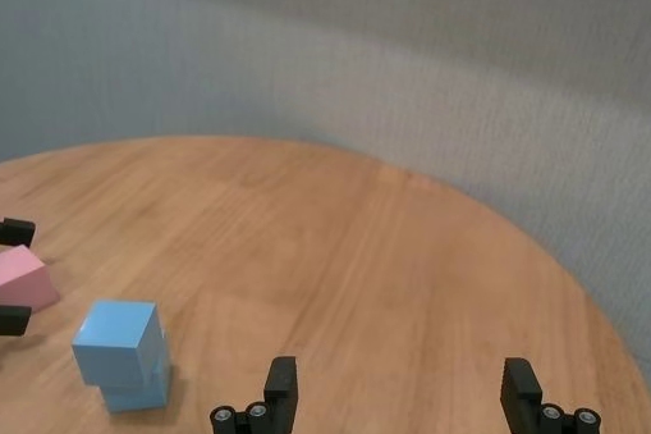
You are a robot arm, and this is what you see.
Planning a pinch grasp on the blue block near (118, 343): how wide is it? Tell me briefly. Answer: Just about 4.5 centimeters.
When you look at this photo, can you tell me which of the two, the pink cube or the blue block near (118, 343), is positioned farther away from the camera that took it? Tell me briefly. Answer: The pink cube.
